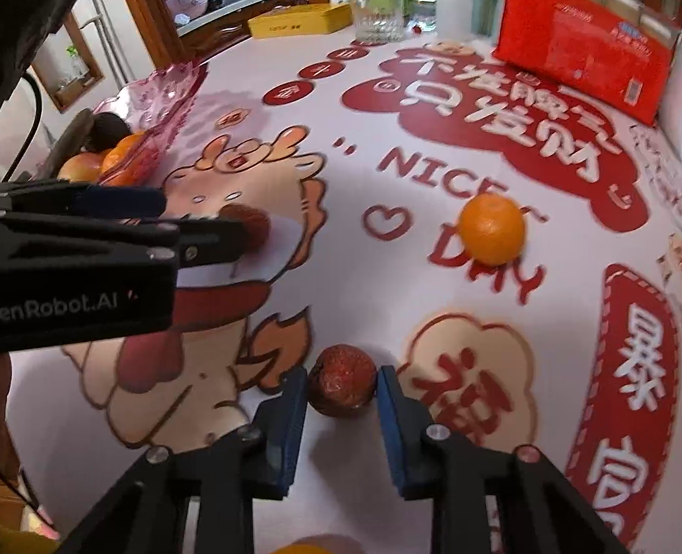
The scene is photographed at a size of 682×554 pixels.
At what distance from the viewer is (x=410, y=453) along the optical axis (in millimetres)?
68

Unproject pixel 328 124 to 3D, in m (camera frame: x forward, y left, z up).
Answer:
(0.242, 0.011, 0.132)

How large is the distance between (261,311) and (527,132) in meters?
0.271

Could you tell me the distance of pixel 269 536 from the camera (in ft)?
0.335

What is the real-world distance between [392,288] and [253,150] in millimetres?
169

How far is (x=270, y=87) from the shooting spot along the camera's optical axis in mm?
304

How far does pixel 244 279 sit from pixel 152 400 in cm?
9.2

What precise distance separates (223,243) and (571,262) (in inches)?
7.74

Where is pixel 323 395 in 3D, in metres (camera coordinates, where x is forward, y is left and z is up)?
(0.109, 0.007, -0.044)

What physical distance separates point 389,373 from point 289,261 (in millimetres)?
93

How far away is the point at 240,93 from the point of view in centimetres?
30.9

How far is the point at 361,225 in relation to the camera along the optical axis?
0.598 ft

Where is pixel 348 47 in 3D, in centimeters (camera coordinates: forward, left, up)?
(35.6, -1.1, 33.6)

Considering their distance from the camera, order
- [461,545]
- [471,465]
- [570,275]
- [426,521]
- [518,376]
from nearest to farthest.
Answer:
[461,545], [471,465], [426,521], [518,376], [570,275]

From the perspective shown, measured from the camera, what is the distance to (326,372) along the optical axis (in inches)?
4.41

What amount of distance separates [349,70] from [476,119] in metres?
0.167

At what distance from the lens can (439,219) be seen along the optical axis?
17.9 centimetres

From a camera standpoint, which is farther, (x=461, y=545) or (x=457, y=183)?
(x=457, y=183)

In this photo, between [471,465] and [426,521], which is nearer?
[471,465]

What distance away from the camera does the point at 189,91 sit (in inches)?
7.26

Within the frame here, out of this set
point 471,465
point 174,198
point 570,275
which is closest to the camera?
point 471,465

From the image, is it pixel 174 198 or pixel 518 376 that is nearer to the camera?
pixel 518 376

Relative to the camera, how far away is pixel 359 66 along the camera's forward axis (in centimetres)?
31.1
